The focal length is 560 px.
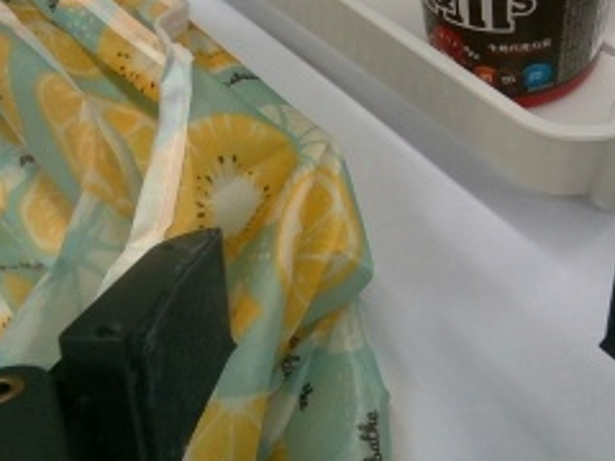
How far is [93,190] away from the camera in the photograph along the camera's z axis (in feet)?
0.427

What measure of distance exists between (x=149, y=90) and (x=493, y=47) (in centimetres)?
11.4

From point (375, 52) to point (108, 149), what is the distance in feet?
0.351

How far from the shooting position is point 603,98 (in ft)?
0.614

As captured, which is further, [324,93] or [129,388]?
[324,93]

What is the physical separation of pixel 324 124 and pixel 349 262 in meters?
0.092

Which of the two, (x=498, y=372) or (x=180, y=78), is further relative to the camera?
(x=498, y=372)

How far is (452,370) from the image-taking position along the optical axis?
0.159 m

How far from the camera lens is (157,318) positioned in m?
0.072

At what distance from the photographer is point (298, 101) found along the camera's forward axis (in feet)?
0.760

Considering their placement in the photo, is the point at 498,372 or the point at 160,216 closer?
the point at 160,216

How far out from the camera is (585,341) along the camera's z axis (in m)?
0.151

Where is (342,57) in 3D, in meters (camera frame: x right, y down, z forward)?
(0.015, -0.072, 0.234)

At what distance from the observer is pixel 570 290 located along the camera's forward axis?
0.160m

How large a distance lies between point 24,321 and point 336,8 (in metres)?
0.158

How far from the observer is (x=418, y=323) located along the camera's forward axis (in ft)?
0.554

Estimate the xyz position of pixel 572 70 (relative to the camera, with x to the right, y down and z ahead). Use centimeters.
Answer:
(9.1, -5.6, 18.2)
